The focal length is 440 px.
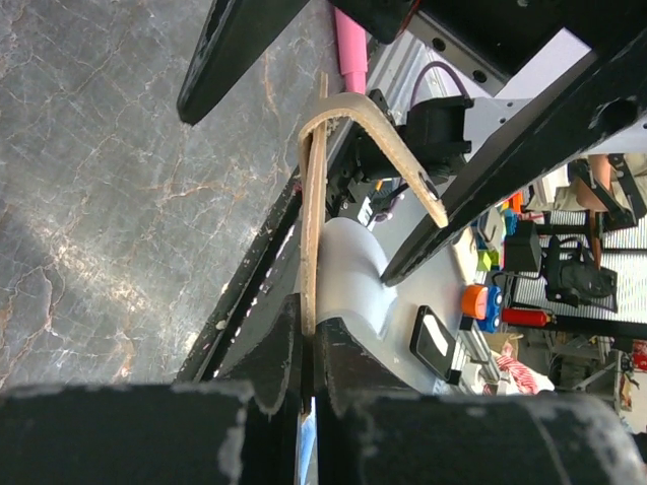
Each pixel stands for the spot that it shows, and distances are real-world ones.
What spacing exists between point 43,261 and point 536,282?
4.320 meters

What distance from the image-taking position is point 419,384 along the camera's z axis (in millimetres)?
728

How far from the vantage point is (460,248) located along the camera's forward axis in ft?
2.720

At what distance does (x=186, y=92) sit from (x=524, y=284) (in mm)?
4404

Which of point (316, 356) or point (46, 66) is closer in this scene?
point (316, 356)

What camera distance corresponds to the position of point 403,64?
0.673 metres

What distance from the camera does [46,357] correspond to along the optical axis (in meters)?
0.274

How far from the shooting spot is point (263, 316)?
43.3 centimetres

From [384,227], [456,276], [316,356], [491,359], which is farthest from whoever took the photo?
[491,359]

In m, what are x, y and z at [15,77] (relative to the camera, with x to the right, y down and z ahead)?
(-0.186, -0.099, 0.259)

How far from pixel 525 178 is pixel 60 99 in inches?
11.22

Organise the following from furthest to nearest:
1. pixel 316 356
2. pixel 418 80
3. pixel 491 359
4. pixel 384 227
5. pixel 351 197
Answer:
pixel 491 359
pixel 418 80
pixel 384 227
pixel 351 197
pixel 316 356

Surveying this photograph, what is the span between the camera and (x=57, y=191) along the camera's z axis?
0.280 meters

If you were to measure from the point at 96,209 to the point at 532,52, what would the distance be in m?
0.275

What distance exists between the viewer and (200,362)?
1.231 feet

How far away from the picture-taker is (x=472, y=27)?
0.164 m

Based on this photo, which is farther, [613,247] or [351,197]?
[613,247]

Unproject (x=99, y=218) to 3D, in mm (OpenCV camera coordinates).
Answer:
(-156, -17, 302)

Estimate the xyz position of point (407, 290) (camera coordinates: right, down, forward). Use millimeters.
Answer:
(130, 75, 685)

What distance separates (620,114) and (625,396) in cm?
476.3

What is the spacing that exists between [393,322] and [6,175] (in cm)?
51.4

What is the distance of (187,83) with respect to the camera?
0.474 feet

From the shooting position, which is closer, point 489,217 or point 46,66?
point 46,66
